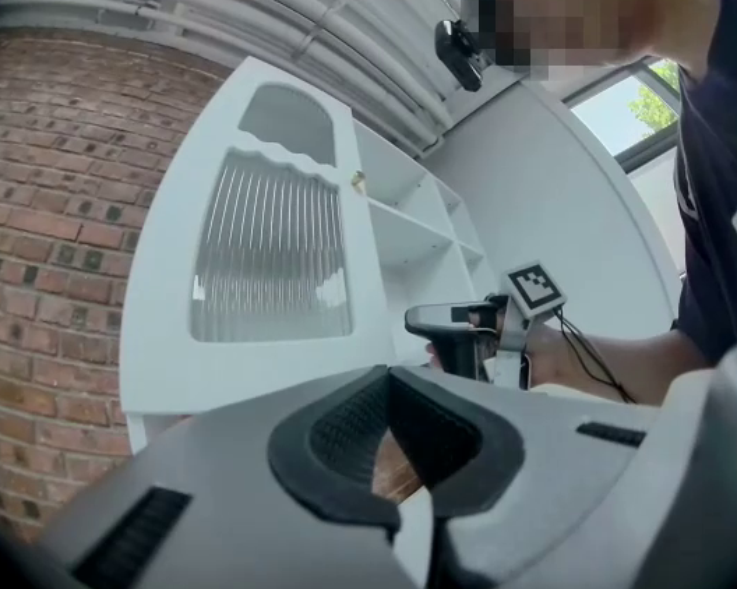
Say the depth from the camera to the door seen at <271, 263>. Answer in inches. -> 9.1
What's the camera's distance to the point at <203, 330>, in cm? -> 17.0
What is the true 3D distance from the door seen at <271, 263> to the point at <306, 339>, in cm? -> 9.5
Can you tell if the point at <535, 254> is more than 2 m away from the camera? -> No.
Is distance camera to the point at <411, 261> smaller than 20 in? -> No.
